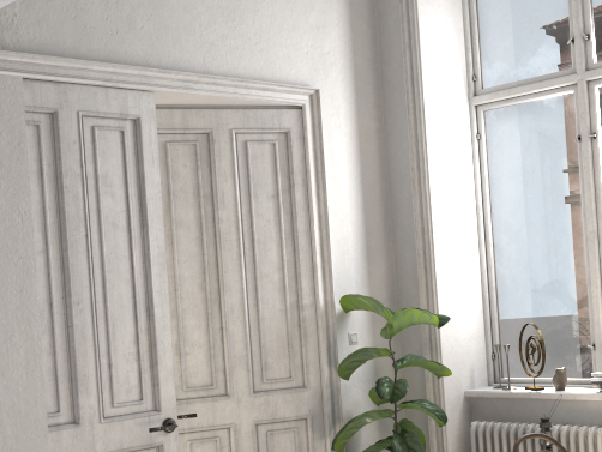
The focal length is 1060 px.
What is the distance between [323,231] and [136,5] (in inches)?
69.2

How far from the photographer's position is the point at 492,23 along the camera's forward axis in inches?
280

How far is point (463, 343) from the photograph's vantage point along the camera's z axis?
22.7 feet

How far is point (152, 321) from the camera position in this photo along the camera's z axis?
5.82 meters

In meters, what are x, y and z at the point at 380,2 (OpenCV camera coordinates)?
(0.54, -1.48, 7.17)

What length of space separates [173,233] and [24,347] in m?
1.35

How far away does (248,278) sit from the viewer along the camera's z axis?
6.50 metres

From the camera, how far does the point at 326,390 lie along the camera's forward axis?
6.57 m

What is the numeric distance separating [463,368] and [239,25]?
2601 millimetres

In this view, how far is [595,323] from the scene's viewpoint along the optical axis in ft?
21.2

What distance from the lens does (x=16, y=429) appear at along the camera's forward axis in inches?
205

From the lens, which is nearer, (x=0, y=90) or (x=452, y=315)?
(x=0, y=90)

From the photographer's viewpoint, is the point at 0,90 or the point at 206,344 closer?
the point at 0,90

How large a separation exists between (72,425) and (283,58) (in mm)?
2573

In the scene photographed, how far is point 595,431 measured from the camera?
606 cm

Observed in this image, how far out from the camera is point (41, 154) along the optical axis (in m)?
5.49

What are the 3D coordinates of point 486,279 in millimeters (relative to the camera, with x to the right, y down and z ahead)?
(1249, 363, 7097)

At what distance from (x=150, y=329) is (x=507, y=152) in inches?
106

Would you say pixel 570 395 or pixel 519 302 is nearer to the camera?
pixel 570 395

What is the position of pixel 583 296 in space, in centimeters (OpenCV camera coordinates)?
(177, 44, 657)

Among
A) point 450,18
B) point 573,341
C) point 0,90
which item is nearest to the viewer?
point 0,90

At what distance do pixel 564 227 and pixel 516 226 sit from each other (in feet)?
1.24

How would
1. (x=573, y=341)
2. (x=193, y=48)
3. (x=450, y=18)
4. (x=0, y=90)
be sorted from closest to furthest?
(x=0, y=90), (x=193, y=48), (x=573, y=341), (x=450, y=18)
